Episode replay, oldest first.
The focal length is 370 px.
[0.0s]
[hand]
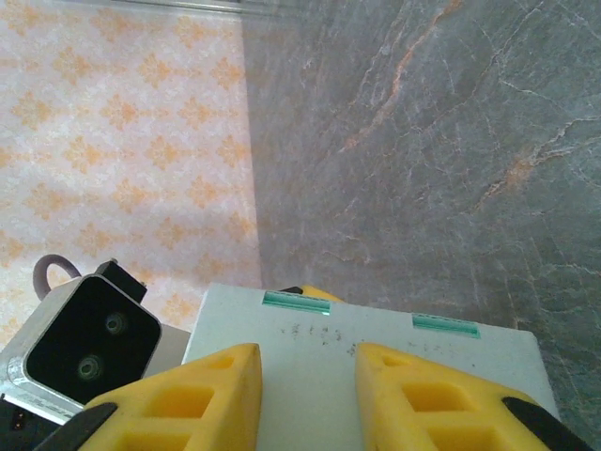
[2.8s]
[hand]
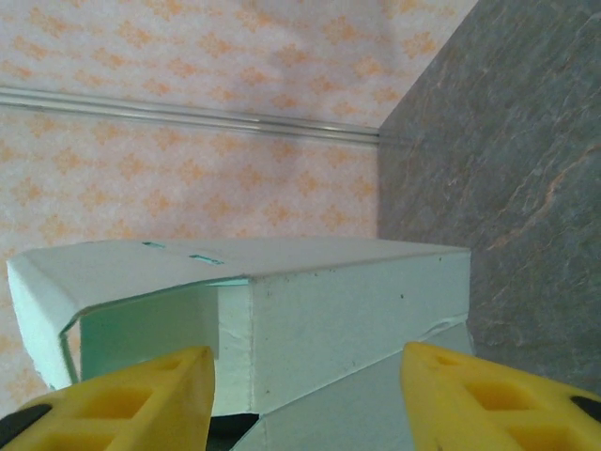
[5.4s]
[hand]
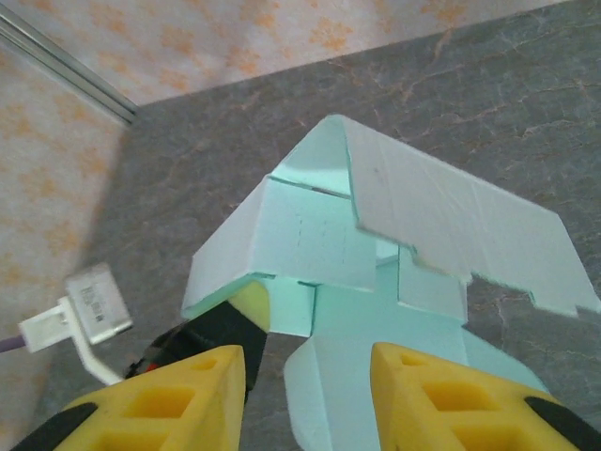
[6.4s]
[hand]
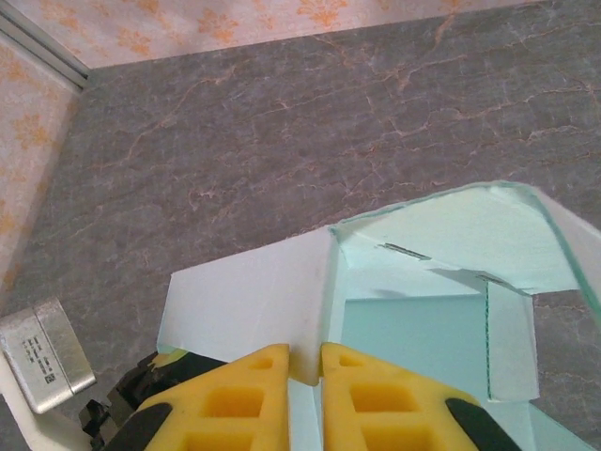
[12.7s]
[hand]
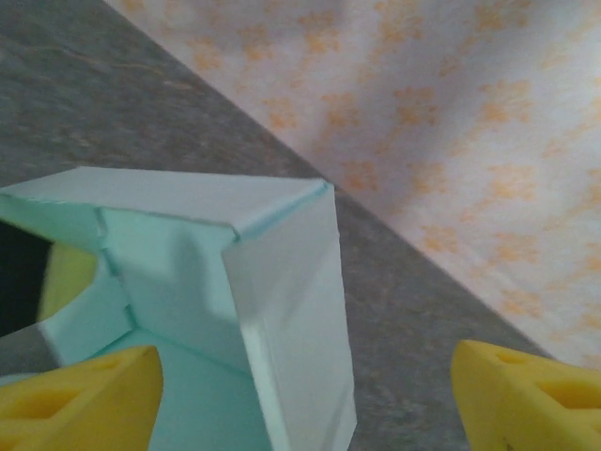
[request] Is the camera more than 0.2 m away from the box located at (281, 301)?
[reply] no
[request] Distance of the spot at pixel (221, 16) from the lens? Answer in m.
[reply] 0.482
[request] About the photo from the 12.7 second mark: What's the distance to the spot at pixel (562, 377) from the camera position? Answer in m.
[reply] 0.071
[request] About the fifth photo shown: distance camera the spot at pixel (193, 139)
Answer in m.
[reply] 0.474
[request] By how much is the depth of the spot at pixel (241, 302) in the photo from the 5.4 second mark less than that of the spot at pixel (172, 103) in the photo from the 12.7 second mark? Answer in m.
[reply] 0.250
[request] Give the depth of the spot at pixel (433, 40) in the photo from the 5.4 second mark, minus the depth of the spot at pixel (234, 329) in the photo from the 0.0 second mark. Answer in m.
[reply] 0.339
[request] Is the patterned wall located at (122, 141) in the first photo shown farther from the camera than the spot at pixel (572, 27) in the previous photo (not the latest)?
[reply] yes
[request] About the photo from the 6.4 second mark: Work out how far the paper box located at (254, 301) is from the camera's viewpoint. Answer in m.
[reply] 0.118
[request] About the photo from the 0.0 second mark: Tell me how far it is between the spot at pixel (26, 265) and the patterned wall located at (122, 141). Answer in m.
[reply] 0.252
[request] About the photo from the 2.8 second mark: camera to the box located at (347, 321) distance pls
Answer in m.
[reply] 0.128
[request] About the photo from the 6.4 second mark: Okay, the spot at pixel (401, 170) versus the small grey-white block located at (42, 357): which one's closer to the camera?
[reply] small grey-white block located at (42, 357)
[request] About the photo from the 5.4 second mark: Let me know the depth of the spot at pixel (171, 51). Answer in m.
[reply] 0.544
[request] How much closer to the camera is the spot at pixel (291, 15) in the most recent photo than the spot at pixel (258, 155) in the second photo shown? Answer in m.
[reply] 0.360
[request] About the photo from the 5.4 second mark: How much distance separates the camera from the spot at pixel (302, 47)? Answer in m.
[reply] 0.498
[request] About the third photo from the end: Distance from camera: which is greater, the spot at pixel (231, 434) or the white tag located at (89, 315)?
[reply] white tag located at (89, 315)
